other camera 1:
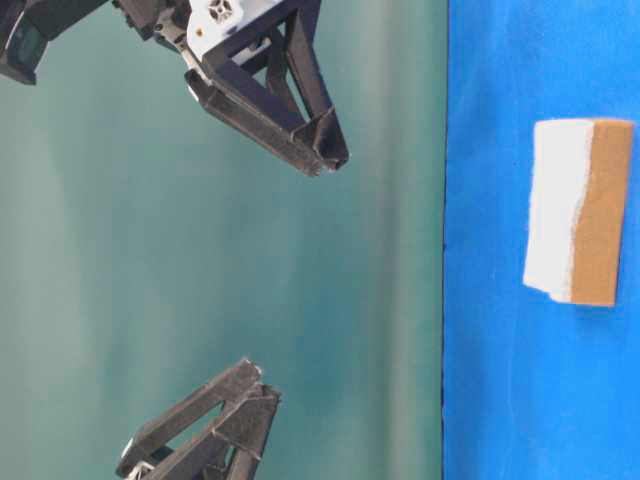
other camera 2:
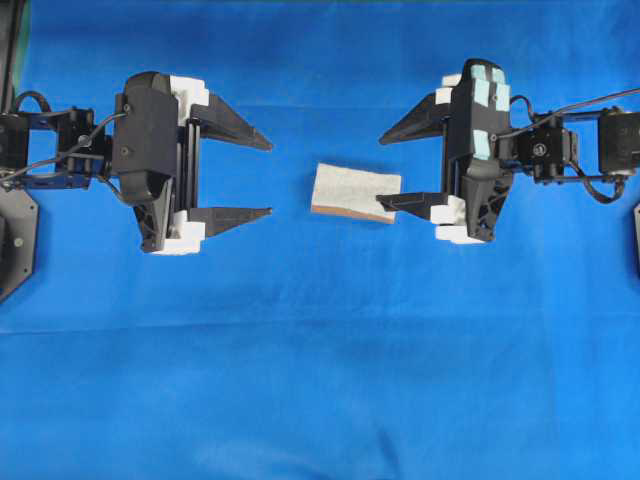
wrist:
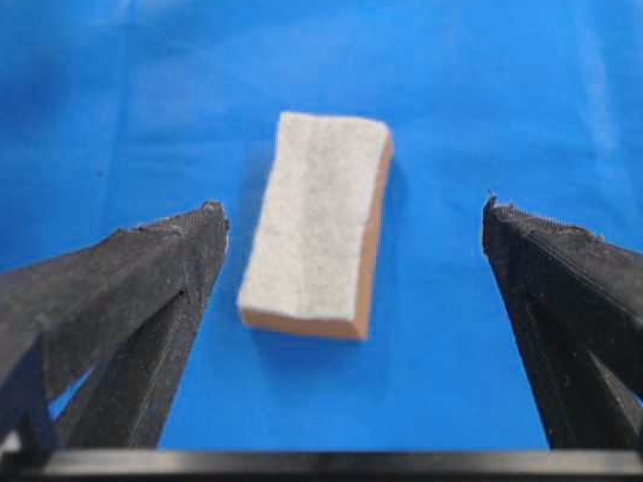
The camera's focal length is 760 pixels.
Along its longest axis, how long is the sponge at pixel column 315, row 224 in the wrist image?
106 millimeters.
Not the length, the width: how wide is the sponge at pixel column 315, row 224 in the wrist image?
57 millimeters.
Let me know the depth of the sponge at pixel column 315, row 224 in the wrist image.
348 millimeters.
